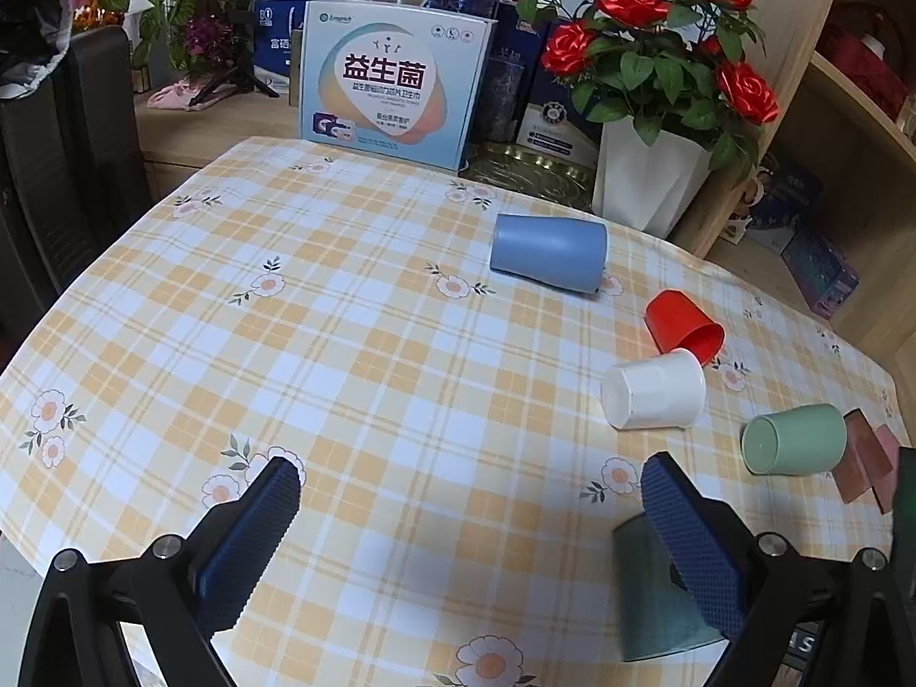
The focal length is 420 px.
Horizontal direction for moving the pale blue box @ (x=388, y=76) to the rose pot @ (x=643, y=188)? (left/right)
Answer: Right
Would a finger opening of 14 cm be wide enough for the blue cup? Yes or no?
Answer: Yes
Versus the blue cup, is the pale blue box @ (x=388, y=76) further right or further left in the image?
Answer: Left
